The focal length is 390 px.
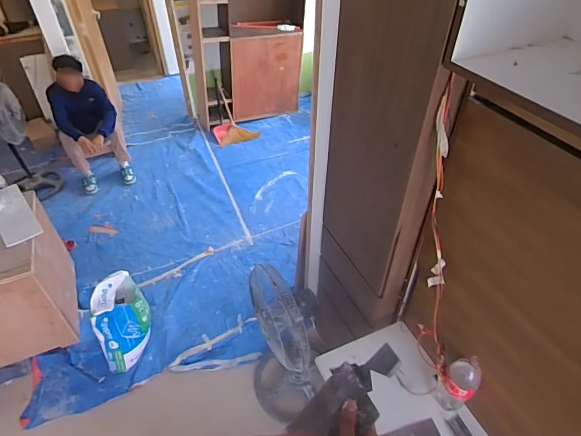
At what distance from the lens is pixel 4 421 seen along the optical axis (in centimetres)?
194.7

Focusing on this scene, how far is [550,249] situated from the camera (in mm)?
916

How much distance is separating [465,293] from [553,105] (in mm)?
567

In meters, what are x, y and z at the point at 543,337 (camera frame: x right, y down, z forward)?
(0.631, 0.298, 0.975)

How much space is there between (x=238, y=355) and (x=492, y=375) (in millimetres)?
1460

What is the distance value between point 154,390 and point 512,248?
187.1 cm

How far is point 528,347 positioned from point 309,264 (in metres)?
1.289

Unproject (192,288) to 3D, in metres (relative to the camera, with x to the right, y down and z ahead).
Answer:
(-0.654, 0.471, 2.620)

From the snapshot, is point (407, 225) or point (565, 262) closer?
point (565, 262)

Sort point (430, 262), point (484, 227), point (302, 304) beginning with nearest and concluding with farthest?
1. point (484, 227)
2. point (430, 262)
3. point (302, 304)

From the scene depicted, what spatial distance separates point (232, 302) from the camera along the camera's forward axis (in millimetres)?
2508

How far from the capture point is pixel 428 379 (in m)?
1.390

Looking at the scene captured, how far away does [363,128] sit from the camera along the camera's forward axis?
1.316 m

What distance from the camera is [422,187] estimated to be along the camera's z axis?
117.3 centimetres

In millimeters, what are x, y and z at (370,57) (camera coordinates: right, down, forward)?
(235, -472, 1148)

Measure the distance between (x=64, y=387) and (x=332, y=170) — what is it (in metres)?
1.810

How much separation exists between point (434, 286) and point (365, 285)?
0.416 metres

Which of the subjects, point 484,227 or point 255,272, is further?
point 255,272

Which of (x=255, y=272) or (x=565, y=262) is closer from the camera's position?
(x=565, y=262)

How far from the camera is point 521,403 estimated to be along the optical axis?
1092 mm

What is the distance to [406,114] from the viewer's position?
1077 millimetres

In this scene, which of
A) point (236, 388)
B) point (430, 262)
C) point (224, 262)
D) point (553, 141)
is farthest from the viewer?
point (224, 262)

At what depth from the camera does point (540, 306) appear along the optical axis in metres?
0.964
